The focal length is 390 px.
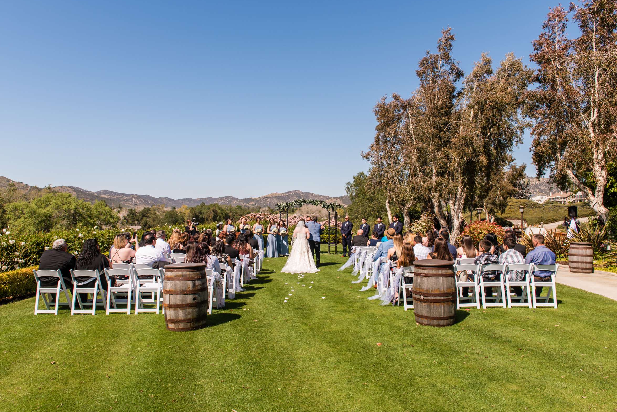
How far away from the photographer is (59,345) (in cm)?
533

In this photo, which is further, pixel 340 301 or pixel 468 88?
pixel 468 88

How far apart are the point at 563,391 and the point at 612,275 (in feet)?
31.5

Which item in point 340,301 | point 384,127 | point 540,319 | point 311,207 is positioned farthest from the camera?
point 384,127

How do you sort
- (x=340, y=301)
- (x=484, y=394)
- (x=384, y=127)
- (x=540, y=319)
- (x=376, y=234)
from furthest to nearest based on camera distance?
(x=384, y=127)
(x=376, y=234)
(x=340, y=301)
(x=540, y=319)
(x=484, y=394)

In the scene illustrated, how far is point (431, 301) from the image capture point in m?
5.96

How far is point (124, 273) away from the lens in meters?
7.05

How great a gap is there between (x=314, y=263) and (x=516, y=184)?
38968 millimetres

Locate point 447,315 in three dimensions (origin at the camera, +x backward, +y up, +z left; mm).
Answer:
(-5995, -1698, -2146)

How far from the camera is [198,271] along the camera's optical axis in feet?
19.4

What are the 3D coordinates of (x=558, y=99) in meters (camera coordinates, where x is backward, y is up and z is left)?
(-17.87, 4.91, -11.49)

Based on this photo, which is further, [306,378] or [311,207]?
[311,207]

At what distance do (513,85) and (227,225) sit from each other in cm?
2306

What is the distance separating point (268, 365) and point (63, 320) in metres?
4.10

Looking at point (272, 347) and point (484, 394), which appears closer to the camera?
point (484, 394)

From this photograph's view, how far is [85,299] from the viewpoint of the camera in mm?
7871

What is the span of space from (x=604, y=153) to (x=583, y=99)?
2.69 meters

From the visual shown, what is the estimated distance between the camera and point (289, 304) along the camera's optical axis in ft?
26.3

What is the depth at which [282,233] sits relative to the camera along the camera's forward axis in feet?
59.8

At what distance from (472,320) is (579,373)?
6.98 ft

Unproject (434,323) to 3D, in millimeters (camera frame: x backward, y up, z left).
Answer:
(-6009, -1816, -1957)

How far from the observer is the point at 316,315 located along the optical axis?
279 inches

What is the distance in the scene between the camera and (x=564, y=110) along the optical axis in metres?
18.2
